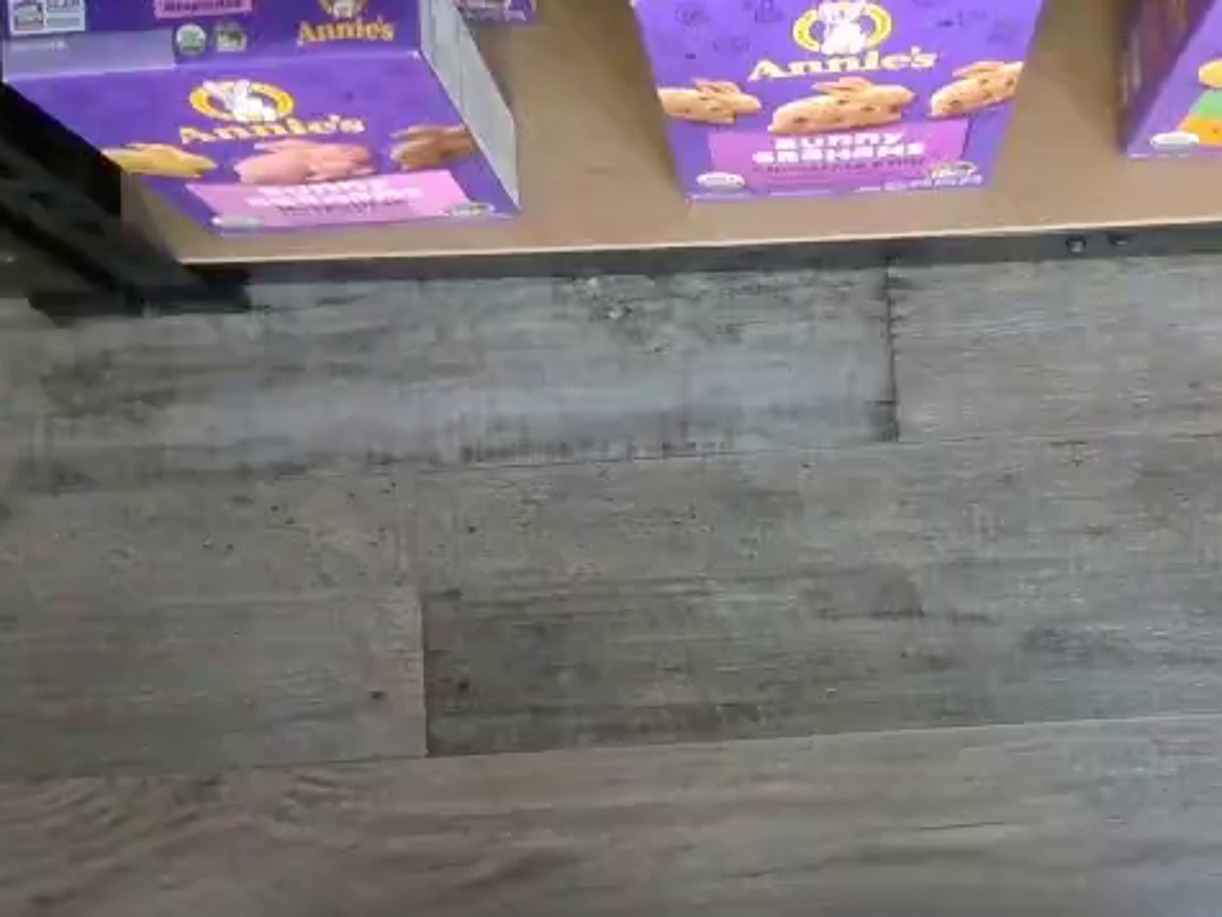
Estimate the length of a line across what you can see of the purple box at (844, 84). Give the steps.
True size: about 13.5 cm
Edges: (658, 84), (1017, 84)
Apparent size = 1017 - 658 = 359 px
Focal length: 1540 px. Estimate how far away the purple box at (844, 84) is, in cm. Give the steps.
Depth = focal length * true size / apparent size = 1540 * 13.5 / 359 = 57.9 cm
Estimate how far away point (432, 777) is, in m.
0.760
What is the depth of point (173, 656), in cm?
76.8
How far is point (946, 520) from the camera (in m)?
0.762
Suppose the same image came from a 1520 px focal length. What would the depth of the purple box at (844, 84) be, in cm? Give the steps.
Depth = focal length * true size / apparent size = 1520 * 13.5 / 359 = 57.2 cm
